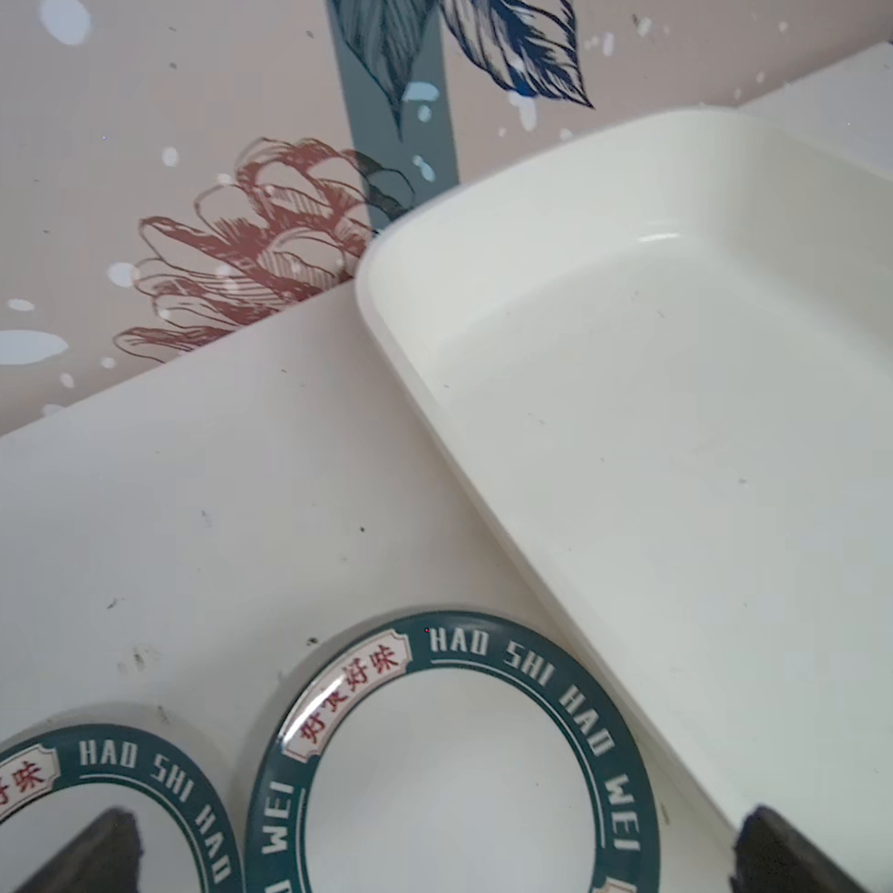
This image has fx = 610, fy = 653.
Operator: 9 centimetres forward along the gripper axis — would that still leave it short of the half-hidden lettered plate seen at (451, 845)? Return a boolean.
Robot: True
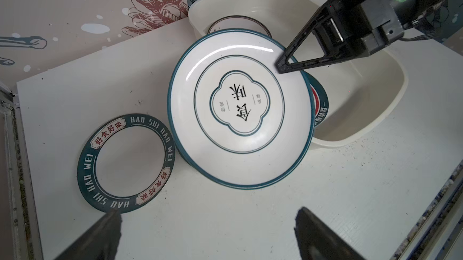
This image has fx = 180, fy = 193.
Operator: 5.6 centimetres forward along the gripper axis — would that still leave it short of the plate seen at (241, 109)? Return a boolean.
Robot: True
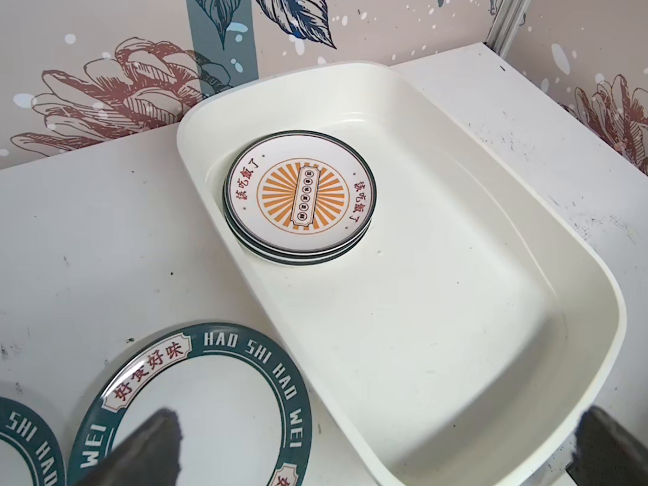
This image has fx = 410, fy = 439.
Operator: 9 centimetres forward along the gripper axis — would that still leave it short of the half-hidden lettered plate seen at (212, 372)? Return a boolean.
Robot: True
